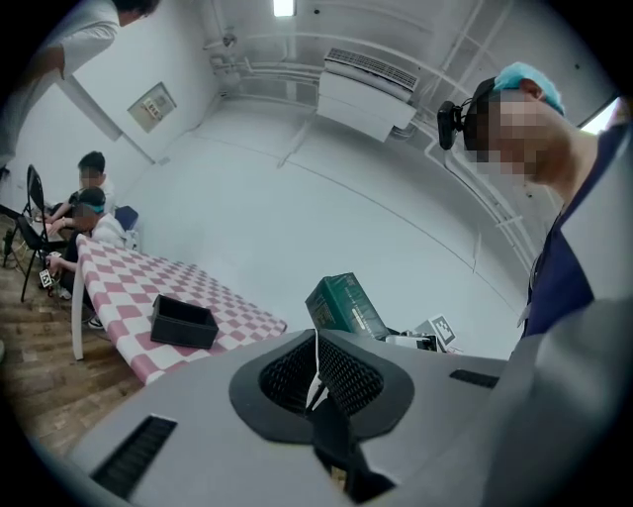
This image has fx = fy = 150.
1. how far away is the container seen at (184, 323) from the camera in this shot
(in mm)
324 millimetres
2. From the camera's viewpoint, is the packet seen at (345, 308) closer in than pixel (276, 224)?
Yes
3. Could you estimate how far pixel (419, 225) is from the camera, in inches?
54.5 inches
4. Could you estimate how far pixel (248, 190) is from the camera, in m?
1.339 metres
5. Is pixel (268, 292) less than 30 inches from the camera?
No
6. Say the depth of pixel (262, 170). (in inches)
54.5 inches
